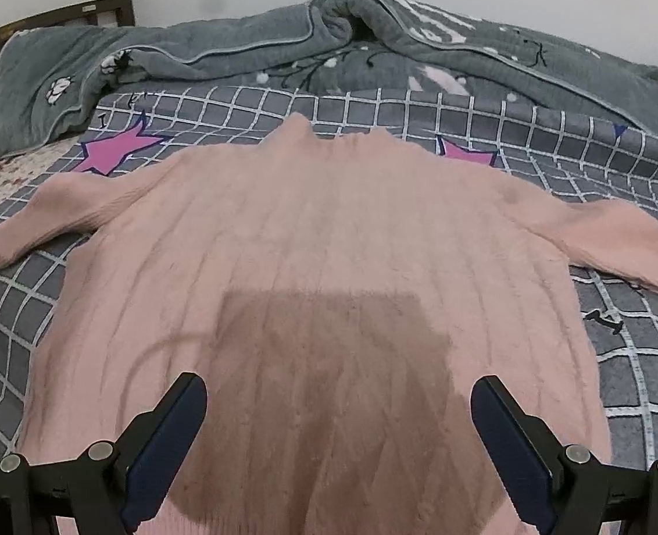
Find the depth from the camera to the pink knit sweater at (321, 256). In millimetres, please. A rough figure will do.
Its depth is about 227 millimeters.
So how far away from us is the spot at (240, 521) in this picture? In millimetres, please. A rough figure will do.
Around 116 millimeters.
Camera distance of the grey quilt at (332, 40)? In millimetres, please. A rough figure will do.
Its depth is about 473 millimeters.
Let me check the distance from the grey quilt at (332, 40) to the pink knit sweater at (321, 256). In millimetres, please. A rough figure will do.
I'd say 422 millimeters.
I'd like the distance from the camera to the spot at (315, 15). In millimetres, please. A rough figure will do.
Around 465 millimeters.
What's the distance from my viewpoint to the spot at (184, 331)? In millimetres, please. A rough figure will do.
181 millimeters or so.
